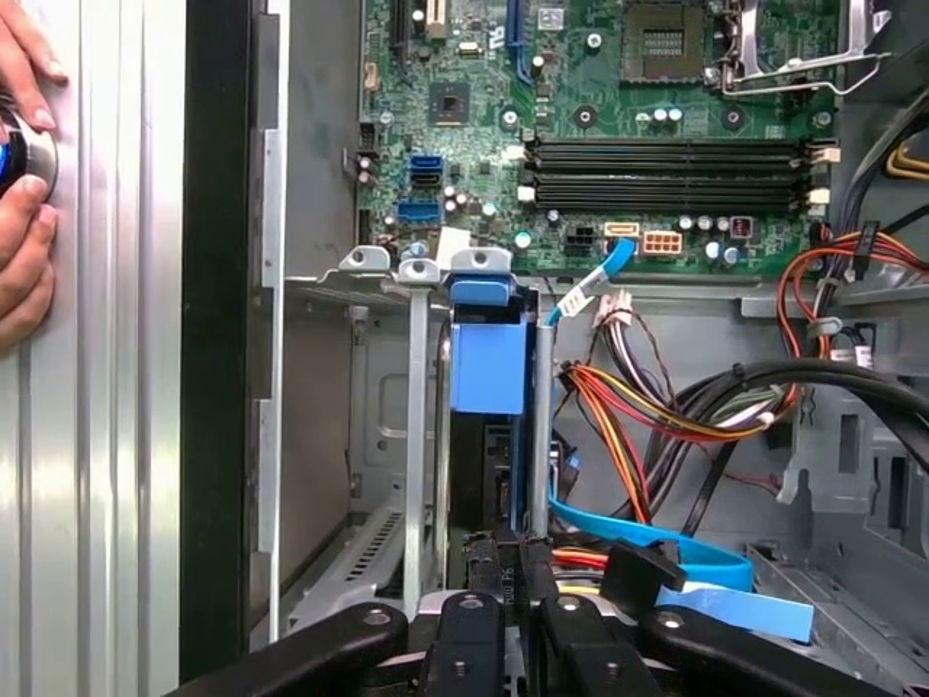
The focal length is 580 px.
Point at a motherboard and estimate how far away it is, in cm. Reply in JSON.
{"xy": [543, 129], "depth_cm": 30.5}
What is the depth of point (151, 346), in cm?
34.9
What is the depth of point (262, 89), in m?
0.162
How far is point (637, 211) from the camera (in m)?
0.299
